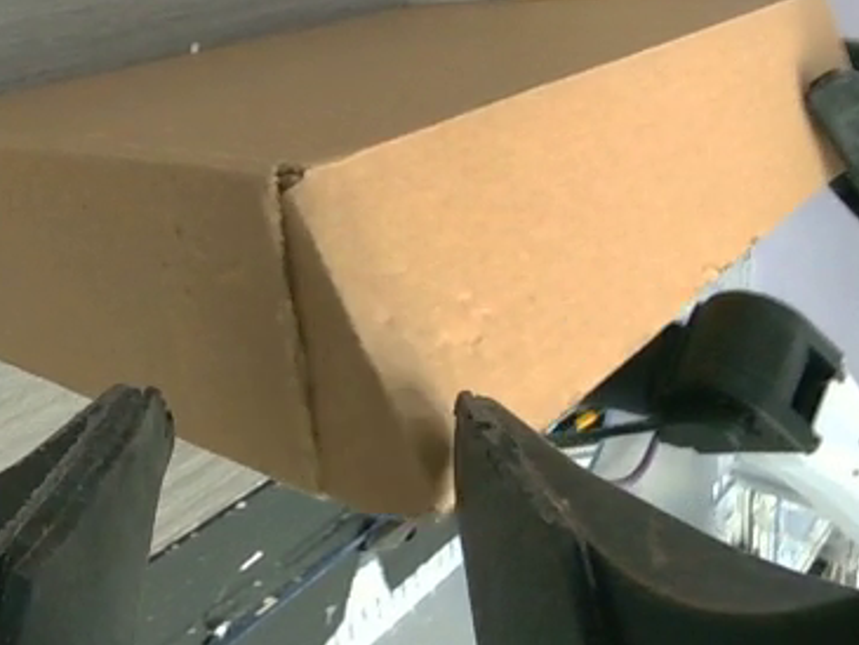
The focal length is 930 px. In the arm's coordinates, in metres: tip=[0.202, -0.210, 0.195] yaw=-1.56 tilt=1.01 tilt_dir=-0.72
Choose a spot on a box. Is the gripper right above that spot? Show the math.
Box: pixel (314, 234)
Spot straight below the gripper: (264, 393)
Offset right in the image ≈ 0.001 m
Offset up in the image ≈ 0.028 m
Image right, in the arm's axes = (cos(yaw), sin(yaw)) = (cos(-1.56), sin(-1.56)) = (0.011, -1.000)
Image up, in the arm's axes = (-sin(yaw), cos(yaw)) = (1.000, 0.011)
Move = offset right × image right + offset up × image up = 0.001 × (0.011, -1.000) + 0.028 × (1.000, 0.011) = (0.028, -0.001) m
Target = tip + move = (0.202, -0.210) + (0.028, -0.001) = (0.230, -0.211) m
Length of the move = √(0.028² + (-0.001)²) = 0.028 m
Lined up (within 0.02 m)? 0.028 ≥ 0.02, so no
